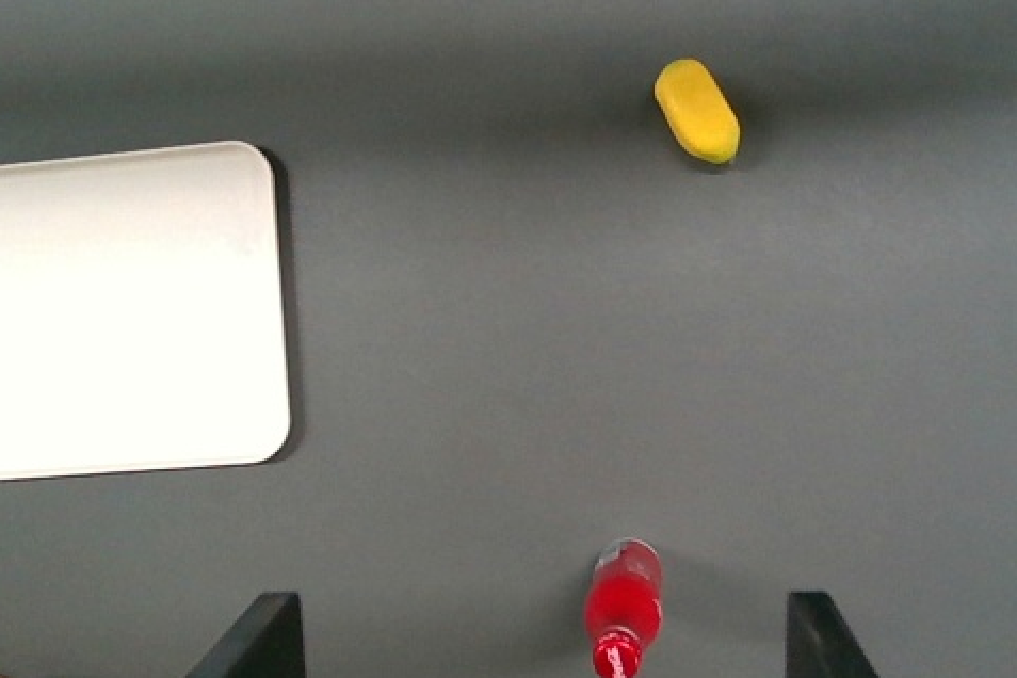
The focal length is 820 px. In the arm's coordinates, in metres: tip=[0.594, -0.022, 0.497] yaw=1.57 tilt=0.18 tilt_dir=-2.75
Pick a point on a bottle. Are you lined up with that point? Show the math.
Bottle: at (623, 612)
Where the gripper would land: (625, 413)
Gap right in the image ≈ 0.000 m
Gap up in the image ≈ -0.118 m
Image right, in the arm's axes = (cos(yaw), sin(yaw)) = (cos(1.57), sin(1.57)) = (0.001, 1.000)
Image up, in the arm's axes = (-sin(yaw), cos(yaw)) = (-1.000, 0.001)
Move = gap right · image right + gap up · image up = 0.000 · (0.001, 1.000) + (-0.118) · (-1.000, 0.001) = (0.118, 0.000) m
Goal = tip + move = (0.594, -0.022) + (0.118, 0.000) = (0.712, -0.022) m
Length of the move = √(0.118² + 0.000²) = 0.118 m
Lined up (within 0.02 m)? 0.118 ≥ 0.02, so no
